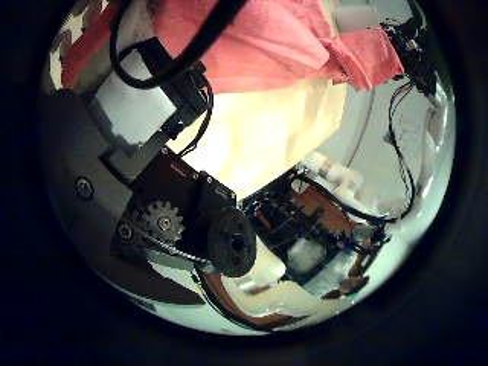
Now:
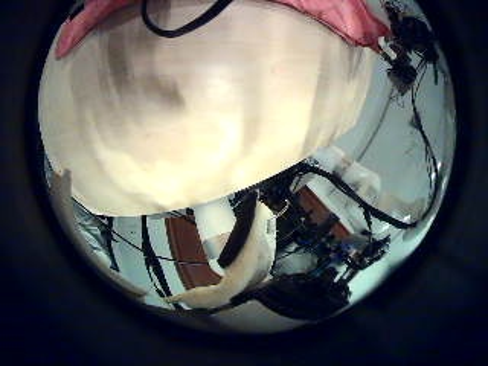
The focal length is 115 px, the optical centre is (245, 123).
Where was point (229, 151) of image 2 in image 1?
[233, 175]
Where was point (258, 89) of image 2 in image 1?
[243, 142]
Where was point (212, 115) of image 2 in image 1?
[222, 160]
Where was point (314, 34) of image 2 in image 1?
[275, 95]
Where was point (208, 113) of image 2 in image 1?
[220, 160]
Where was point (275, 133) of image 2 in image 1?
[259, 159]
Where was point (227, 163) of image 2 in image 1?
[234, 181]
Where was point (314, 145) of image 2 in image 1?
[296, 157]
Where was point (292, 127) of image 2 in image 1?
[271, 152]
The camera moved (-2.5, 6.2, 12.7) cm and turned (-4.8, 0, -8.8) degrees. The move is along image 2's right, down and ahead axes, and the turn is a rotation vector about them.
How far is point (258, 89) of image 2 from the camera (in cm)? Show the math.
Match in image 1: (243, 142)
Lens distortion: small
With the camera's turn undone = (243, 142) rotated by (4.8, 0, 8.8) degrees = (241, 132)
Disparity in y = 132 - 89 = 43 px
Pixels from centre = 132 - 123 = 9 px
Depth = (focal length · move down - pixels from centre · move ahead) / disparity = (115 · 6.2 - 9 · 12.7) / 43 = (713 - 114.3) / 43 = 598.7 / 43 = 13.9 cm
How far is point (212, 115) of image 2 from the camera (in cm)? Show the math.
Match in image 1: (222, 160)
Lens distortion: small
With the camera's turn undone = (222, 160) rotated by (4.8, 0, 8.8) degrees = (218, 146)
Disparity in y = 146 - 115 = 31 px
Pixels from centre = 146 - 123 = 23 px
Depth = (focal length · move down - pixels from centre · move ahead) / disparity = (115 · 6.2 - 23 · 12.7) / 31 = (713 - 292.1) / 31 = 420.9 / 31 = 13.6 cm
